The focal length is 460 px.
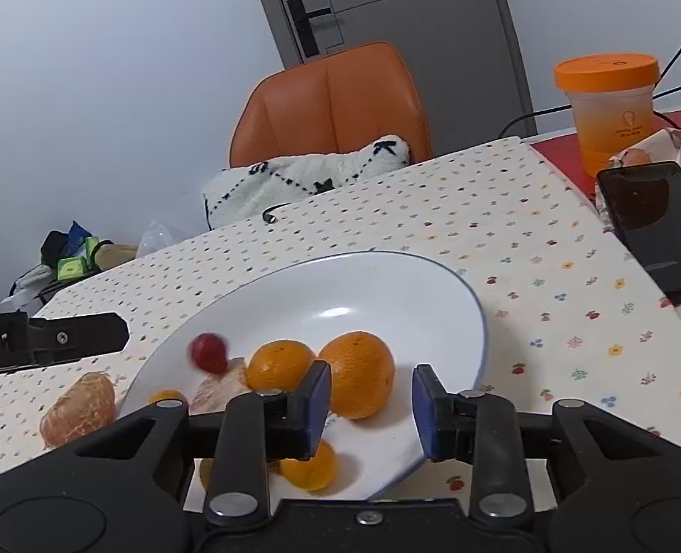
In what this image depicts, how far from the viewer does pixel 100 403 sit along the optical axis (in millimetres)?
284

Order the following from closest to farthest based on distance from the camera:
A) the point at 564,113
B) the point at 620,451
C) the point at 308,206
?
the point at 620,451, the point at 308,206, the point at 564,113

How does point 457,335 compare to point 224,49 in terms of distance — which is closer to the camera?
point 457,335

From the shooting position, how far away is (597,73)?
0.999 ft

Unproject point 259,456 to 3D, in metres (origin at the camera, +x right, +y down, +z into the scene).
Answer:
(-0.014, 0.030, 0.071)

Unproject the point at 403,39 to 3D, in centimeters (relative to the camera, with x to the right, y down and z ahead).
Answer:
(21.9, -86.0, 150.3)

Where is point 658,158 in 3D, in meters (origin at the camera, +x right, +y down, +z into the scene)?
(0.258, -0.095, 0.300)

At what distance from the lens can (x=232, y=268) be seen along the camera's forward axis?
457 millimetres

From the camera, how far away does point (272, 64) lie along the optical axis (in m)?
1.564

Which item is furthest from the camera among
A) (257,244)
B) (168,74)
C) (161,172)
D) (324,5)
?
(161,172)

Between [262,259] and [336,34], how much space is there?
53.40 inches

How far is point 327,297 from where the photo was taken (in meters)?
0.299

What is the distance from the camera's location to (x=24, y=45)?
145.3 centimetres

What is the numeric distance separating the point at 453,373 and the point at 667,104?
0.938 meters

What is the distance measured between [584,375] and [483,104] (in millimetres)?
1642

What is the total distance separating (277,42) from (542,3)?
3.058 ft

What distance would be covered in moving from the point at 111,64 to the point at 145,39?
0.181 metres

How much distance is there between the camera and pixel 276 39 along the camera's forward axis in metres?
1.504

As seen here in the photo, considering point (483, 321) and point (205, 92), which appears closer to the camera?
point (483, 321)

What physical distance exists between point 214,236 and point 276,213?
8.5 cm

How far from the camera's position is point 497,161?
0.467 m

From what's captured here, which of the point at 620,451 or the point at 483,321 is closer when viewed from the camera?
the point at 620,451

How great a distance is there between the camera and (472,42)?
1.498 m
